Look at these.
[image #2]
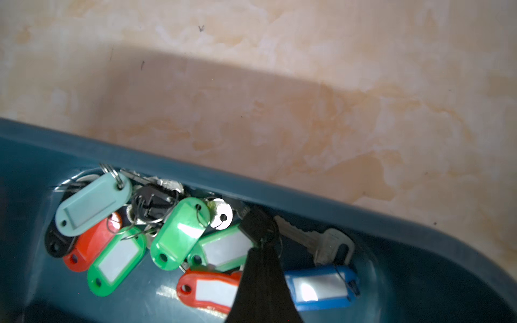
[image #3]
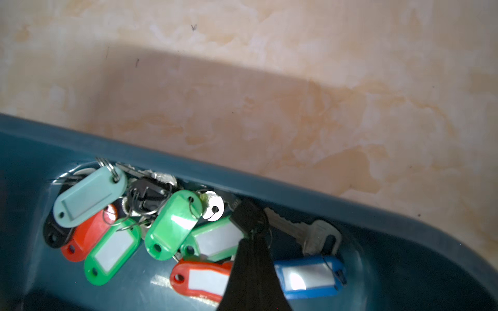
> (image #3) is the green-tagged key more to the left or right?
left
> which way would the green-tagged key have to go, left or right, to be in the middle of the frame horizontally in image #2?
right
